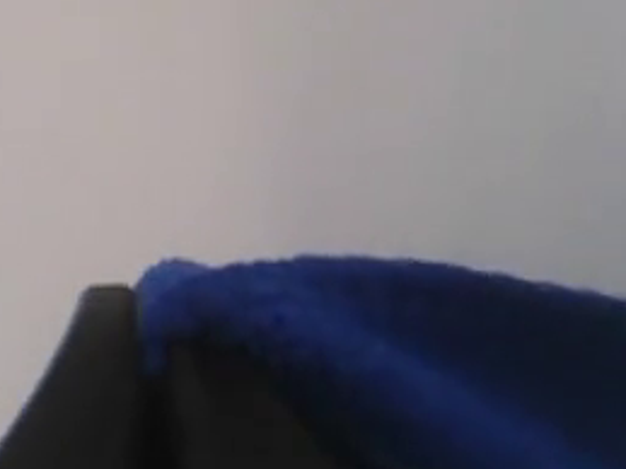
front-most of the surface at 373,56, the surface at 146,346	surface at 146,346
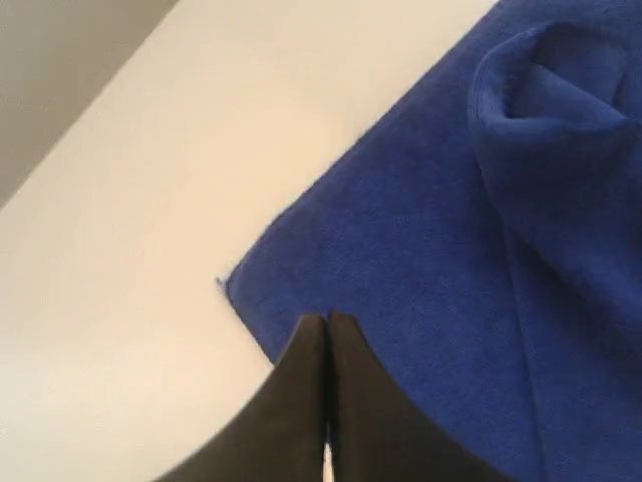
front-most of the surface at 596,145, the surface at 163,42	surface at 596,145
